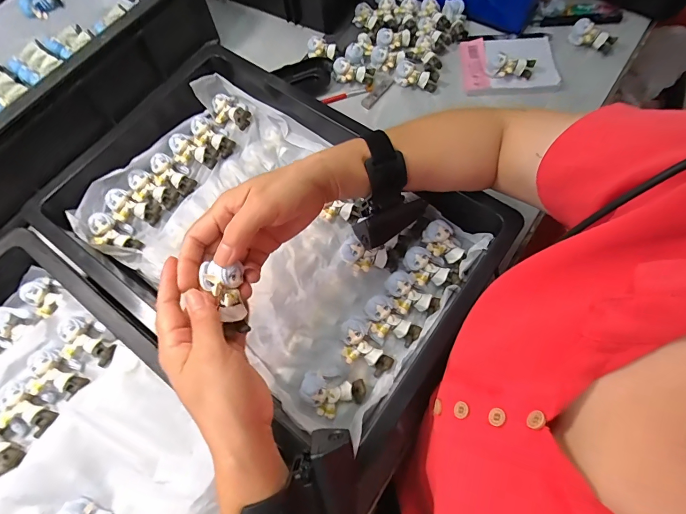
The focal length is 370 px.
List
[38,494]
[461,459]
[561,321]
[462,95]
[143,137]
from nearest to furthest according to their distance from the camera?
[561,321], [461,459], [38,494], [143,137], [462,95]

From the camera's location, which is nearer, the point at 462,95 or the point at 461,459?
the point at 461,459

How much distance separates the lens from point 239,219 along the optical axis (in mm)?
276

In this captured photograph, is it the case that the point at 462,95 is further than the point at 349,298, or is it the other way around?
the point at 462,95

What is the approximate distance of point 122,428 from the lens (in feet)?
1.138

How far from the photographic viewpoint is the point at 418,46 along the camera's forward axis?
54.2 cm

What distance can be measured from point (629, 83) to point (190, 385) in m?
1.045

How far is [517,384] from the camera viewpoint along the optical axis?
0.237 metres

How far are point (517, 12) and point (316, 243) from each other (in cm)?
44.3

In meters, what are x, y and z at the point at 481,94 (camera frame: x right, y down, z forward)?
(0.199, -0.233, 0.530)

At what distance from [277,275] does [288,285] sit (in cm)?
1.6

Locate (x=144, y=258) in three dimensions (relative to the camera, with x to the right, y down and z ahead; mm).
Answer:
(-238, 2, 442)

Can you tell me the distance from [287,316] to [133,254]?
8.06 inches

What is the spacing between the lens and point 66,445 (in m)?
0.338

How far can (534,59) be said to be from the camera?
50.5 cm

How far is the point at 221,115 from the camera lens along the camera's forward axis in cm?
50.2

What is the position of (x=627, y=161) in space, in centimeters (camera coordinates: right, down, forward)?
(17.4, -5.8, 22.6)

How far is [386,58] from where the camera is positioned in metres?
0.545

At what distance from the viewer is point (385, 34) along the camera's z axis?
0.550m

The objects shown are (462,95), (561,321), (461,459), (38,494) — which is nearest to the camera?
(561,321)

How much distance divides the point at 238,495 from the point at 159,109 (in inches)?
18.47

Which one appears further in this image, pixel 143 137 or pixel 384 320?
pixel 143 137

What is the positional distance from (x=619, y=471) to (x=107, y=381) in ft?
1.334
